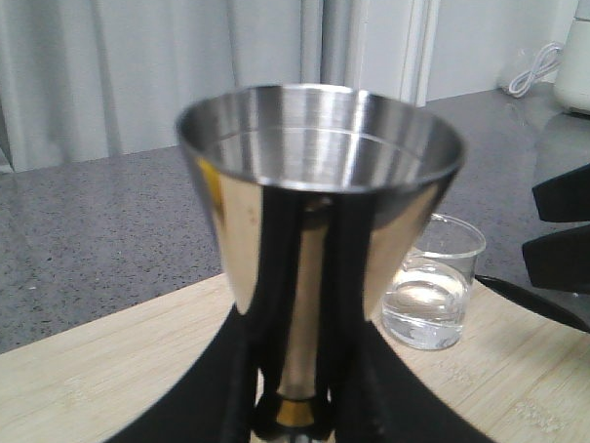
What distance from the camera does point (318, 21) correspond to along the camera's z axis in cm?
71.0

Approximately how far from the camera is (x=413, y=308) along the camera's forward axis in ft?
0.88

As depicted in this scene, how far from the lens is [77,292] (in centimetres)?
33.6

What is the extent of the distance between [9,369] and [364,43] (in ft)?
2.30

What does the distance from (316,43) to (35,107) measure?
1.316ft

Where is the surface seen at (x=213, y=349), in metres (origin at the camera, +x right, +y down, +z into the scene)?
(-0.014, 0.022, 0.083)

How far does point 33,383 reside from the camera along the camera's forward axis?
23.6 centimetres

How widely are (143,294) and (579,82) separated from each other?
836 mm

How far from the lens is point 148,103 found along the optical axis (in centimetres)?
61.8

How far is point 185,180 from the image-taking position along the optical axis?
1.723 ft

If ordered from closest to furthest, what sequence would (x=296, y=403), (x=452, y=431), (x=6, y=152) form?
(x=452, y=431)
(x=296, y=403)
(x=6, y=152)

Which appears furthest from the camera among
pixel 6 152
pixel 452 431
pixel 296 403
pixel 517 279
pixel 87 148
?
pixel 87 148

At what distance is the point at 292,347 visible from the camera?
8.1 centimetres

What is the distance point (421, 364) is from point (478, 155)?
0.46 m

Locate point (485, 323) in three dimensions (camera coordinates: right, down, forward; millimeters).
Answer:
(114, 61, 292)

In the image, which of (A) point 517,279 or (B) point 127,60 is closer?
(A) point 517,279

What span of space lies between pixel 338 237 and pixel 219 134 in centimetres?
4.2

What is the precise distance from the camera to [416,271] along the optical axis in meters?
0.27

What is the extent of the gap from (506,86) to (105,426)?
104.2cm

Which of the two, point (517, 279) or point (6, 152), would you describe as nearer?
point (517, 279)

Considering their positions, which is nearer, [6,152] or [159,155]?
[6,152]

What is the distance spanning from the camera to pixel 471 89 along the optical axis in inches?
40.18

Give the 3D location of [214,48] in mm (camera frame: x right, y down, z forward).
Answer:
(-105, -225, 620)
